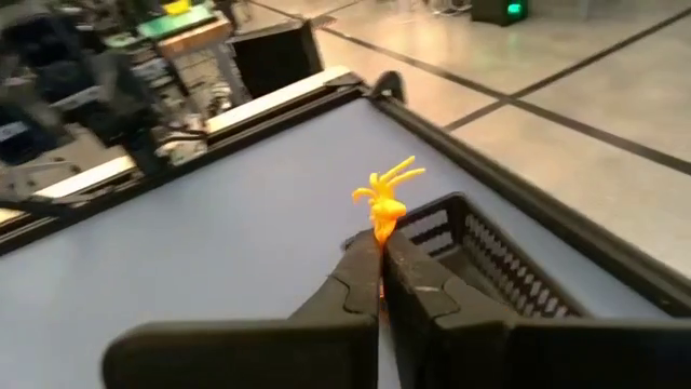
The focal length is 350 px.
pixel (29, 36) camera distance = 32 centimeters
pixel (209, 129)/pixel (624, 88) farther from lens = Pixel (624, 88)
range to pixel (170, 141) = 57 centimeters
estimated 3D distance, pixel (170, 141) to pixel (624, 88) = 230 centimeters
lens-to-pixel (597, 266) distance = 27 centimeters
nearer the camera, pixel (91, 74) or pixel (605, 92) = Pixel (91, 74)
pixel (209, 129) → pixel (29, 36) length = 31 centimeters
